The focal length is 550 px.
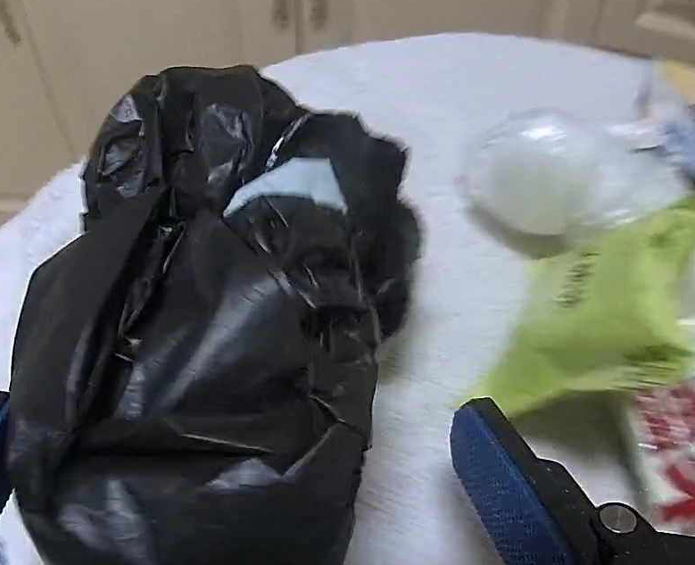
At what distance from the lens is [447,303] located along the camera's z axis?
24.0 cm

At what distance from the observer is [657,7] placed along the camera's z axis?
0.574 metres

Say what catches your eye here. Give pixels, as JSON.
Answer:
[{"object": "crumpled black plastic bag", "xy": [203, 365]}]

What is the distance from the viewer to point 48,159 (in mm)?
890

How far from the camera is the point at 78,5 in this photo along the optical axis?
2.113 ft

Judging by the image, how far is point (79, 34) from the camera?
2.235 ft

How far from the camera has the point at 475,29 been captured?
64.1 cm

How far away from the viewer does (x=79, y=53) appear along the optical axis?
2.323 feet

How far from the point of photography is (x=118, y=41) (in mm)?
690
